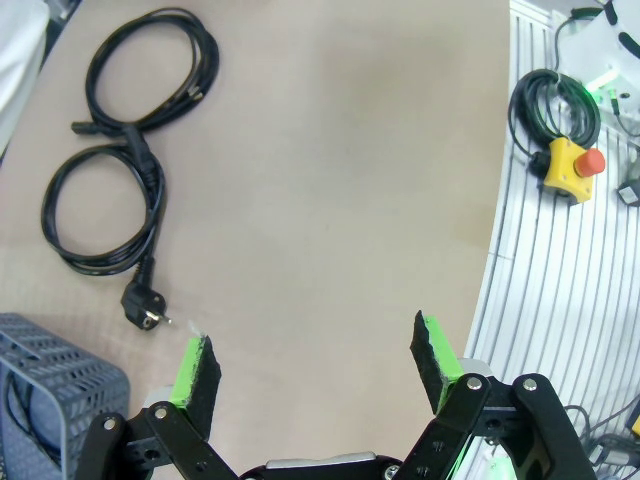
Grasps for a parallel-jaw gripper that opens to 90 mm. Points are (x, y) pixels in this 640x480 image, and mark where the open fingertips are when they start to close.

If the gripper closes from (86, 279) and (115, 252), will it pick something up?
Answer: No

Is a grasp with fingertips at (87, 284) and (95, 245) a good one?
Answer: Yes

